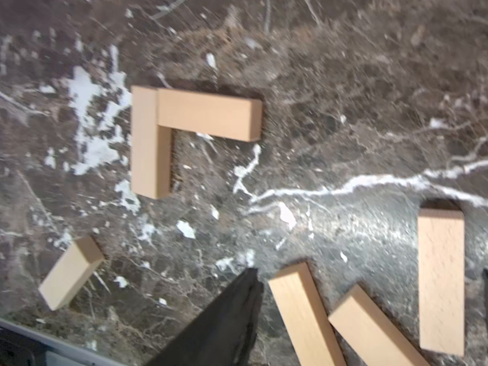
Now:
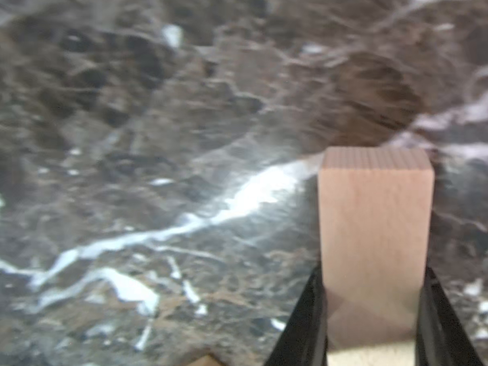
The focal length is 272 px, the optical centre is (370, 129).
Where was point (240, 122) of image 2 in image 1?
[355, 154]
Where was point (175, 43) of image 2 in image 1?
[342, 121]
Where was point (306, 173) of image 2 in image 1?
[375, 182]
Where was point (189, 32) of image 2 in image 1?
[348, 118]
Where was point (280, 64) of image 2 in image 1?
[377, 137]
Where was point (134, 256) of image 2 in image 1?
[295, 199]
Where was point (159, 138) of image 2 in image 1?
[324, 153]
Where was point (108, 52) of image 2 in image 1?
[319, 119]
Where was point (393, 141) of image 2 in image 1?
[414, 177]
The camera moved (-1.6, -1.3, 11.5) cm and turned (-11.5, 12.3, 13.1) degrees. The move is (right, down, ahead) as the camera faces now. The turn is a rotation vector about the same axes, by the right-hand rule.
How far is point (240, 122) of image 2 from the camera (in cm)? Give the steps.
Same point in image 1: (355, 154)
Lens distortion: small
With the camera's turn undone = (355, 154) rotated by (11.5, -12.3, -13.1) degrees = (295, 109)
Parallax in x = 295 - 240 = 55 px
Pixels from centre = 295 - 370 = -75 px
Depth = (focal length × move right - pixels from centre × move ahead) / parallax = (272 × (-1.6) - (-75) × 11.5) / 55 = (-435.2 - (-862.5)) / 55 = 427.3 / 55 = 7.8 cm
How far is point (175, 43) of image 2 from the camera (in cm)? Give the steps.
Same point in image 1: (342, 121)
Lens distortion: small, but non-square pixels can throw off triangulation
Depth by eye ≈ 7.2 cm
